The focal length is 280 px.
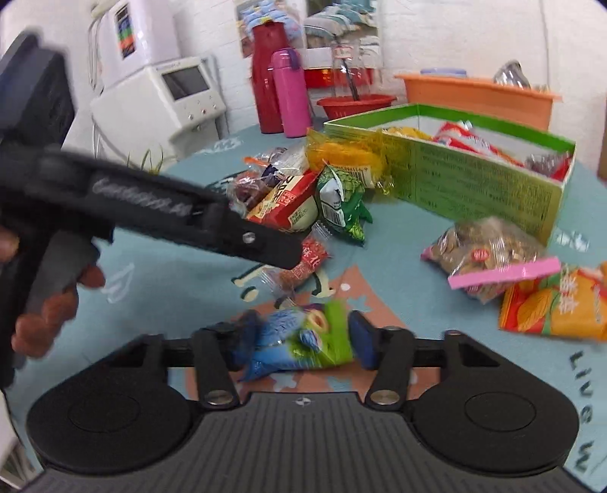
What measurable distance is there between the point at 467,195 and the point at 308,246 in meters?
0.140

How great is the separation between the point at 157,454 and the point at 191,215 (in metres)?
0.075

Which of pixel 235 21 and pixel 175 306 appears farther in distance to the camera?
pixel 235 21

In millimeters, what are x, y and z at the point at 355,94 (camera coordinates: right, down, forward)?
(116, -347, 578)

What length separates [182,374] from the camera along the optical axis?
148 mm

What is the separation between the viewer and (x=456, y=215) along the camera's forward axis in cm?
22.6

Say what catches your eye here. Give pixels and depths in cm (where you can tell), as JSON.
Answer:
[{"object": "green box", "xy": [474, 182], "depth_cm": 19.4}, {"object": "pink strip", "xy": [506, 272], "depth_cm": 12.6}, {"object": "pack", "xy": [307, 265]}, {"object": "orange bag", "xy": [558, 307]}]

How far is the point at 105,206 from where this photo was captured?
69 mm

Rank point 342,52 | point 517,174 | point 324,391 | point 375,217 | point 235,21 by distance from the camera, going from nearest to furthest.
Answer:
point 324,391, point 517,174, point 375,217, point 342,52, point 235,21

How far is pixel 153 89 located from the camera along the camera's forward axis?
58.2 cm

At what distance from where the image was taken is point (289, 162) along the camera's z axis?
287mm

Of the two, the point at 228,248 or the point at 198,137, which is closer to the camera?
the point at 228,248

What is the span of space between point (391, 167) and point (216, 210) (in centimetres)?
21.9

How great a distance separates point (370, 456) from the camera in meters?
0.036

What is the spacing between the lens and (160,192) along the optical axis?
0.080m

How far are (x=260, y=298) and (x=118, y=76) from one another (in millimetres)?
877

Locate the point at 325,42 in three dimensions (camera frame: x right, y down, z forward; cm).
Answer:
(5.1, -50.7, 57.0)

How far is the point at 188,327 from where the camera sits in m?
0.181
